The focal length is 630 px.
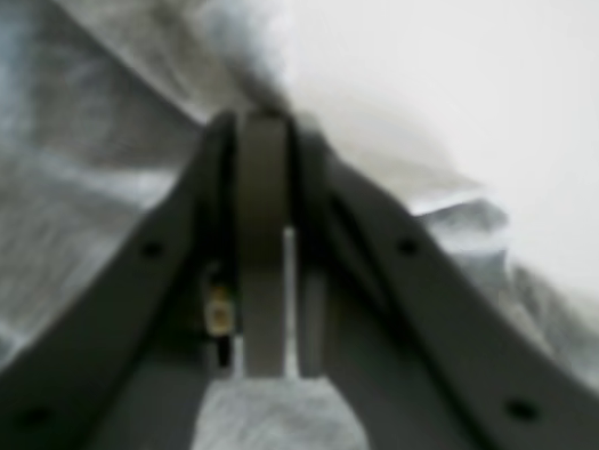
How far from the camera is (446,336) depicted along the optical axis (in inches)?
2.72

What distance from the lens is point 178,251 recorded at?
82mm

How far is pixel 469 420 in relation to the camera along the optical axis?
59mm

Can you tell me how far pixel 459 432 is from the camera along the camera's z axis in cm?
6.0

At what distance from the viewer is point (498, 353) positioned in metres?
0.067

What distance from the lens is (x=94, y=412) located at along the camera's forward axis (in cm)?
5.9

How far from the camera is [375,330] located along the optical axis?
0.080 m

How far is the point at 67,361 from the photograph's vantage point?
64 mm

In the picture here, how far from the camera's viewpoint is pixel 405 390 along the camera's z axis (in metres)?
0.072
